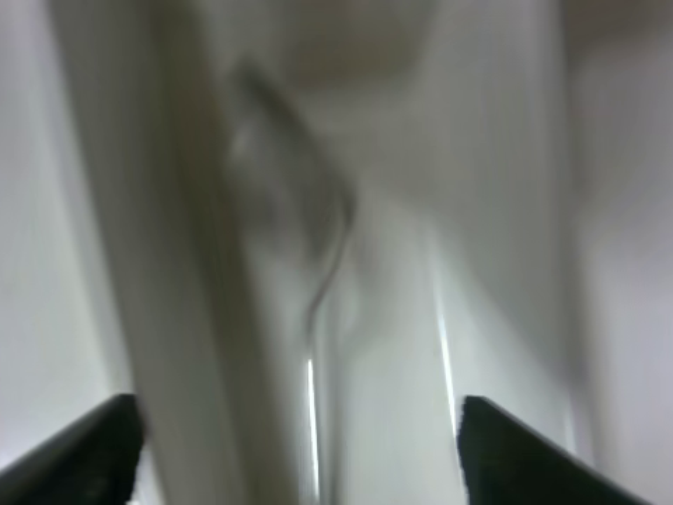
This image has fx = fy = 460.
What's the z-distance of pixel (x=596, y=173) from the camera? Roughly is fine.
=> About 0.16 m
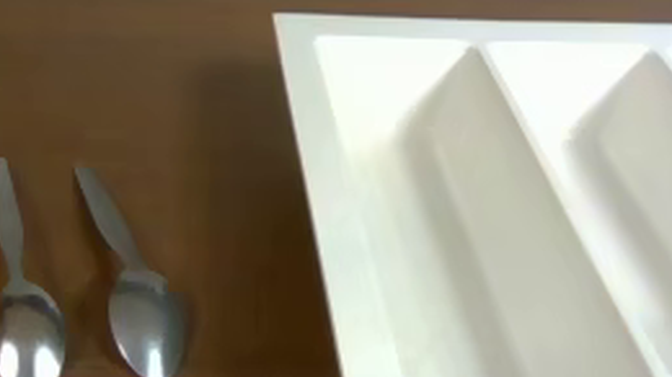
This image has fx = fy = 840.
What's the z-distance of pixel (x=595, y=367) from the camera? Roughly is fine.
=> About 0.28 m
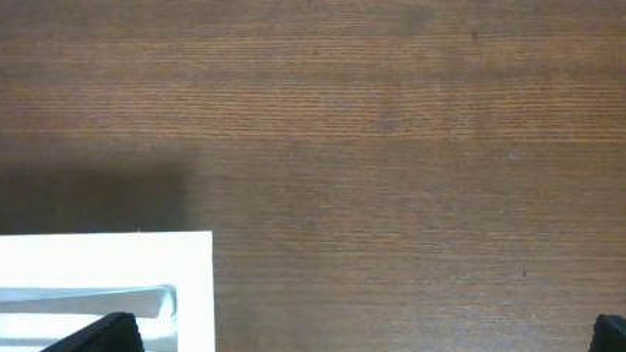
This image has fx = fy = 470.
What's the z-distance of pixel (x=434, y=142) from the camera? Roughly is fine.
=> About 0.30 m
